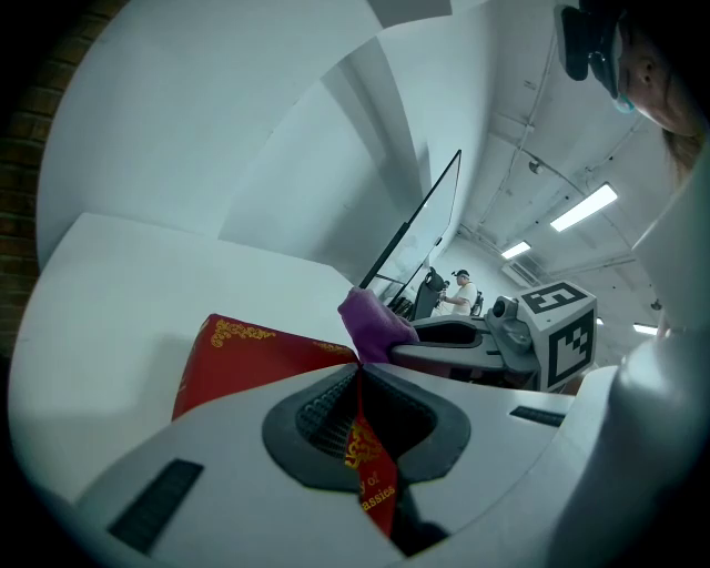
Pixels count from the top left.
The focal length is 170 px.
Looking through the camera, the red cover at <254, 350> is about 12.2 cm away.
The distance between the camera and point <385, 251> comes out to 84.9 cm.
In camera coordinates, point <363, 277> has a depth of 161.4 cm.
The Euclidean distance from the red cover at <254, 350> to point <385, 251> measures 79.4 cm.
Point <417, 315> is at a depth of 124.5 cm.
In the depth comparison of point <476, 345> and point <425, 292>, the closer one is point <476, 345>.
